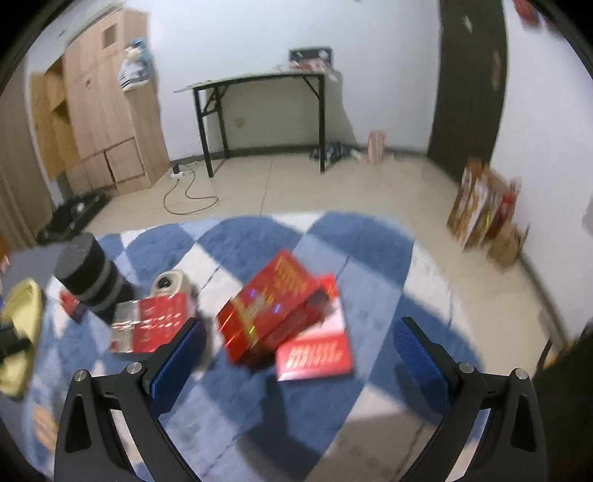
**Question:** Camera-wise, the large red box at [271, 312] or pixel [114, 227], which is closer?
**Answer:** The large red box at [271, 312].

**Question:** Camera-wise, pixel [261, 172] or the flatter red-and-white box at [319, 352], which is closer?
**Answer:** The flatter red-and-white box at [319, 352].

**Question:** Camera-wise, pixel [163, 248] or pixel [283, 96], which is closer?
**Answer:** Pixel [163, 248].

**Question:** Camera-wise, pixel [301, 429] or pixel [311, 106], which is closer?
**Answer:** Pixel [301, 429].

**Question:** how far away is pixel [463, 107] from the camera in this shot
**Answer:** Approx. 1111 millimetres.

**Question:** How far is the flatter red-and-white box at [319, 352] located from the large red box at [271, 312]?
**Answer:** Approx. 50 millimetres.

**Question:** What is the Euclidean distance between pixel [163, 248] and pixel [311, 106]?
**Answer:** Approx. 1743 millimetres.

